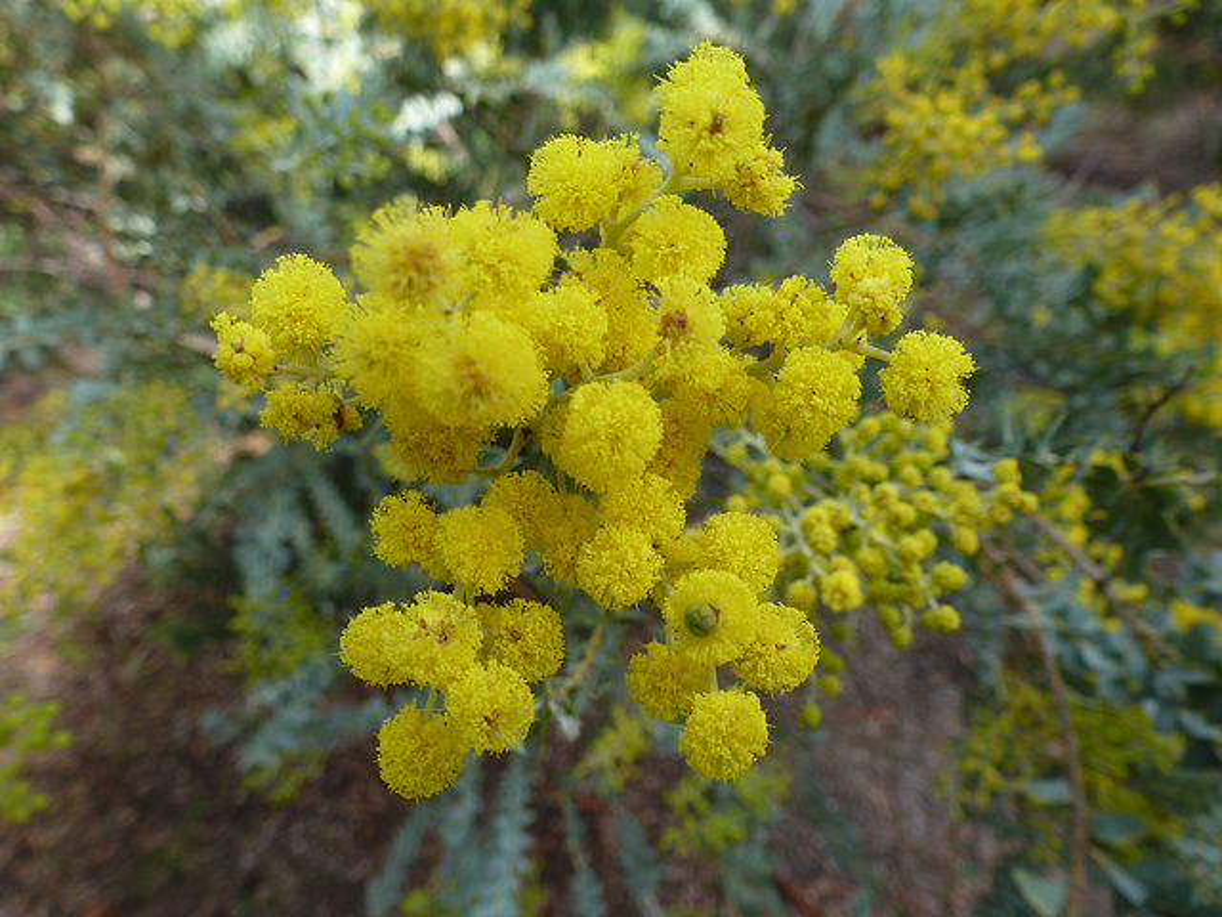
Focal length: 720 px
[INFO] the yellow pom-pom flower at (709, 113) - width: 0.3 in.
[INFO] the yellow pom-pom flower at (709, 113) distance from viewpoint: 2.2 in.
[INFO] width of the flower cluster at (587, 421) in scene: 2.5 in.
